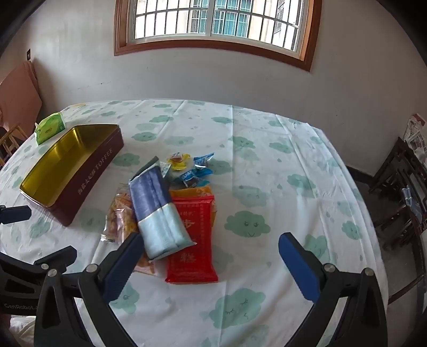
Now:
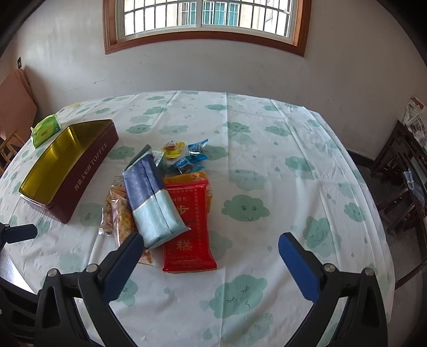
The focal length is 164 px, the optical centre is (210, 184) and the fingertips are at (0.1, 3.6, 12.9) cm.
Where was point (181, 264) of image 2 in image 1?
[183, 276]
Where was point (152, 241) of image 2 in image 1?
[157, 253]
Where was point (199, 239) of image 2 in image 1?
[203, 253]
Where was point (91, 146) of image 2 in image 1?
[97, 151]
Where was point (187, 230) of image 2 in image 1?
[192, 245]
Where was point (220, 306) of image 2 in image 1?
[219, 317]
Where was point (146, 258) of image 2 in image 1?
[149, 268]
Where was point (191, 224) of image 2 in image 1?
[196, 239]
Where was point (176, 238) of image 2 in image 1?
[181, 251]
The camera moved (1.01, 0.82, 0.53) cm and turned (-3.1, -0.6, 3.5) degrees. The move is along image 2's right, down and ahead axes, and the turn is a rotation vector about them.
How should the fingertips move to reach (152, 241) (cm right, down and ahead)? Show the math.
In image 1: (157, 253)
Lens distortion: noticeable, but triangulation still works here
Without the rotation = (157, 253) rotated by (3.1, 0.6, -3.5) degrees = (164, 246)
Shift in x = 164 - 152 = 12 px
Pixels from centre = 164 - 210 = -46 px
Depth = (focal length × move right - pixels from centre × move ahead) / shift = (164 × 1.01 - (-46) × 0.53) / 12 = (165.64 - (-24.38)) / 12 = 190.02 / 12 = 15.8 cm
Right of the camera ≈ -6.1 cm
Down from the camera ≈ 6.0 cm
From the fingertips = (right, down, depth) - fingertips = (-6.1, 6.0, 15.8) - (0.1, 3.6, 12.9) = (-6.2, 2.4, 2.9) cm
Between the fingers? no
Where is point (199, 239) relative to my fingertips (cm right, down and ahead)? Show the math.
In image 1: (203, 253)
Lens distortion: small
Without the rotation = (203, 253) rotated by (3.1, 0.6, -3.5) degrees = (209, 243)
Shift in x = 209 - 199 = 10 px
Pixels from centre = 209 - 210 = -1 px
Depth = (focal length × move right - pixels from centre × move ahead) / shift = (164 × 1.01 - (-1) × 0.53) / 10 = (165.64 - (-0.53)) / 10 = 166.17 / 10 = 16.6 cm
Right of the camera ≈ -1.1 cm
Down from the camera ≈ 5.8 cm
From the fingertips = (right, down, depth) - fingertips = (-1.1, 5.8, 16.6) - (0.1, 3.6, 12.9) = (-1.2, 2.2, 3.7) cm
Between the fingers? no
